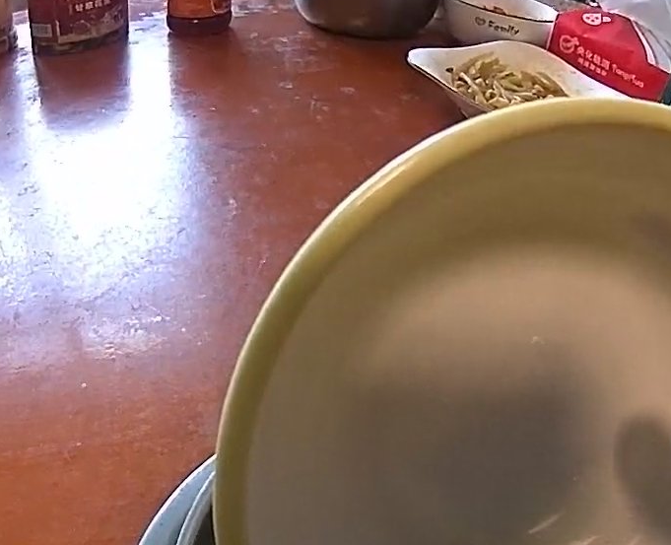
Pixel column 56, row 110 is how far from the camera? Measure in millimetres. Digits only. 408
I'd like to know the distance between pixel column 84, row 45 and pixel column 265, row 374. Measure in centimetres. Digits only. 53.5
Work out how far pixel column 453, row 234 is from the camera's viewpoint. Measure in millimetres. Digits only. 92
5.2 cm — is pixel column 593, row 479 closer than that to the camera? No
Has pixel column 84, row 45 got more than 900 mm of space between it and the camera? No
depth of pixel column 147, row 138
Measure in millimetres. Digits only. 376
